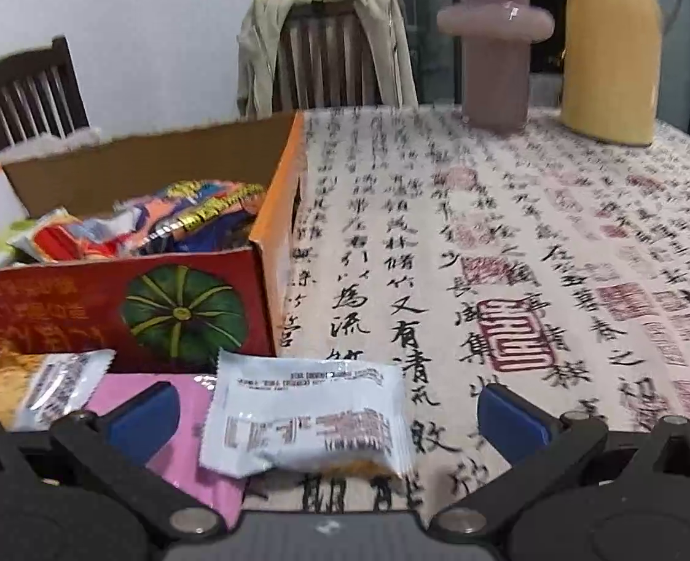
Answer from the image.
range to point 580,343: 217 mm.
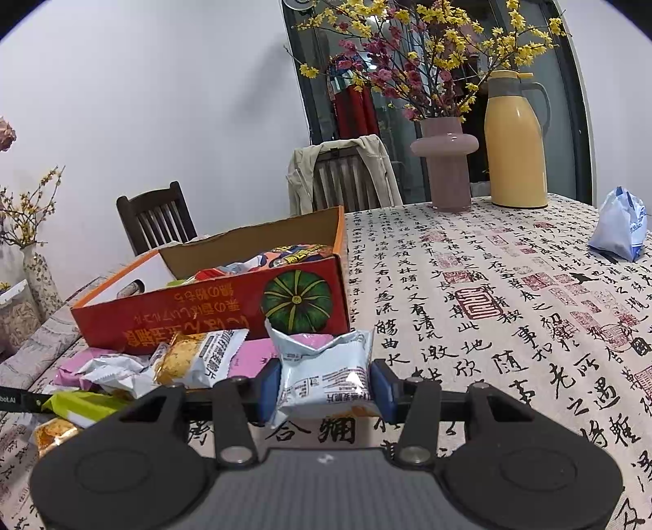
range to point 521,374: 166 mm.
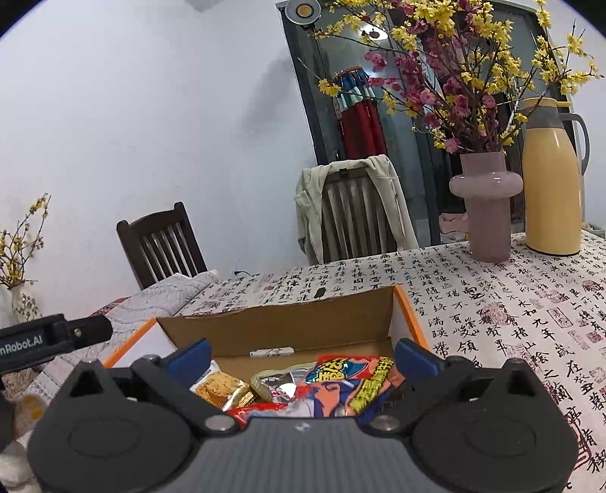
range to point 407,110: 438 mm.
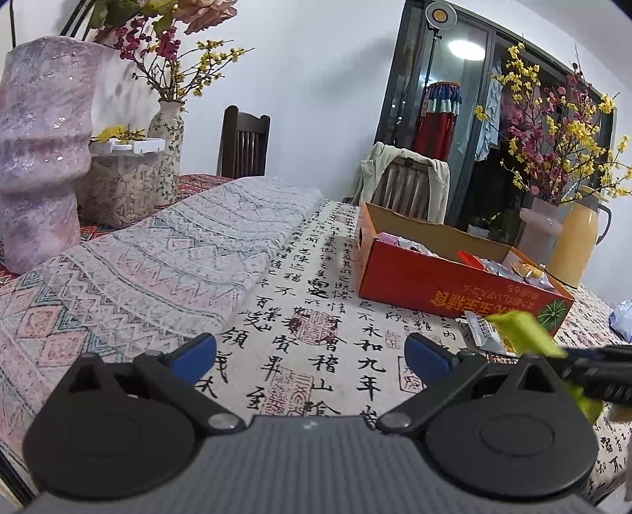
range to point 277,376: 202 mm.
